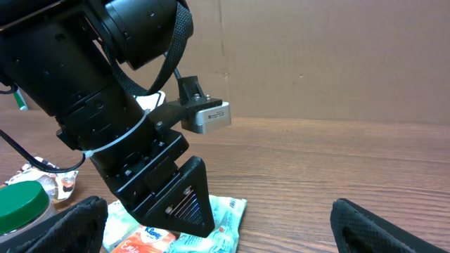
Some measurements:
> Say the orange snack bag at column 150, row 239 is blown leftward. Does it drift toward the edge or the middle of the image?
The edge.
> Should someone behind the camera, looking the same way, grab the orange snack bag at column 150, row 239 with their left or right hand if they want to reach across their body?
Right.
